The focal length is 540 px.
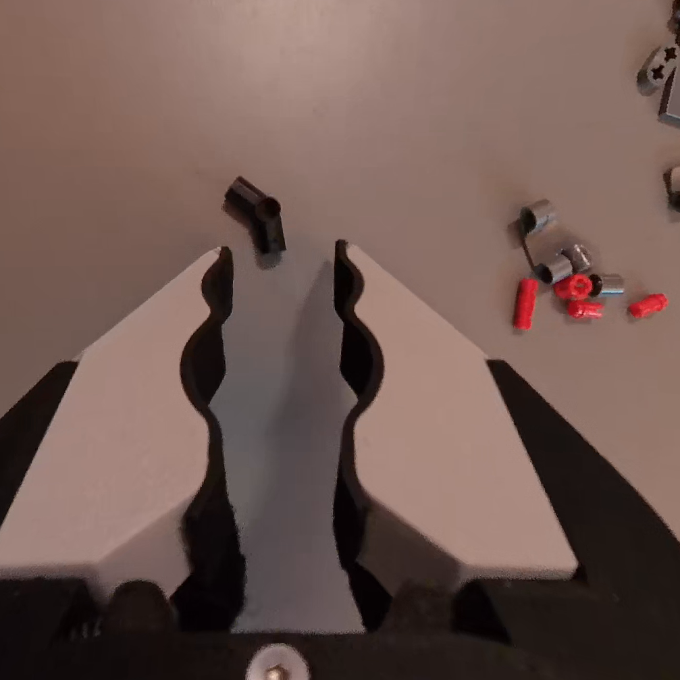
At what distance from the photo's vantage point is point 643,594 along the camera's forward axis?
0.219ft

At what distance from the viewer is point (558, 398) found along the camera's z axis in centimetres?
18.3

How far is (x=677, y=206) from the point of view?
18.6cm

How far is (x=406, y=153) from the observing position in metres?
0.165

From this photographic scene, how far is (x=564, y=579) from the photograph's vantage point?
0.221 ft

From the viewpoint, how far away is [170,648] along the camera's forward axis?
0.171 ft

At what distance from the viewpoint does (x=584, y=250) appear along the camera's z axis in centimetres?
17.2

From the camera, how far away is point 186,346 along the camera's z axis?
0.093 m

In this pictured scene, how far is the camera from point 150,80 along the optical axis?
0.144 m
